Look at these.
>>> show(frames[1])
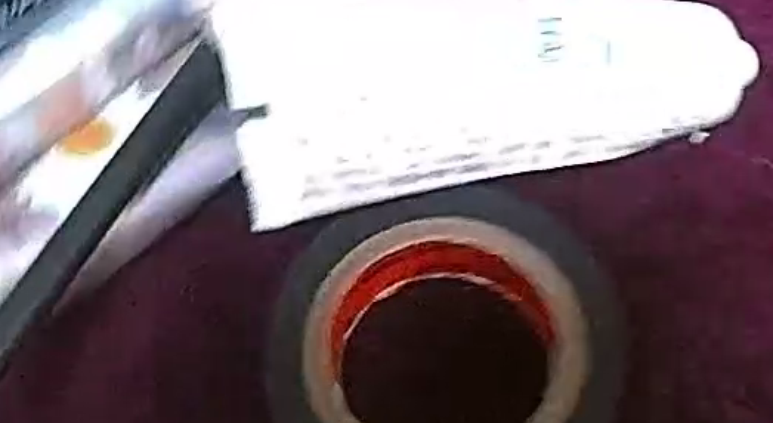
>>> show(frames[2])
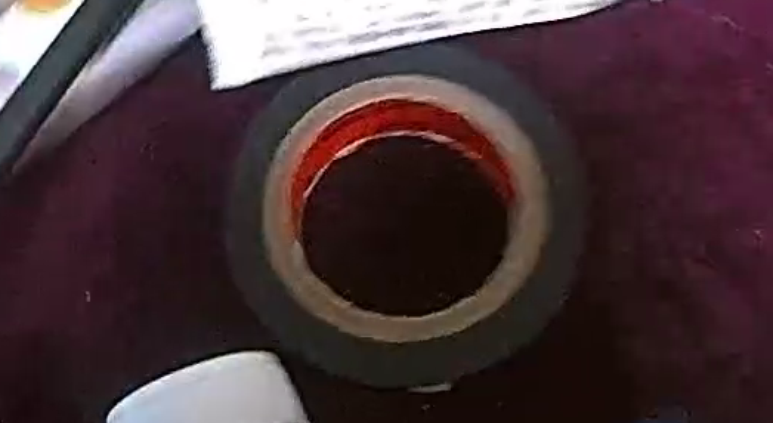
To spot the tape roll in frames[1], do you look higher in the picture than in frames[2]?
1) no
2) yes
1
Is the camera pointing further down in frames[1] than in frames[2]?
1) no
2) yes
1
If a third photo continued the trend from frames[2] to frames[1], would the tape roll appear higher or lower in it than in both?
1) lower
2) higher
1
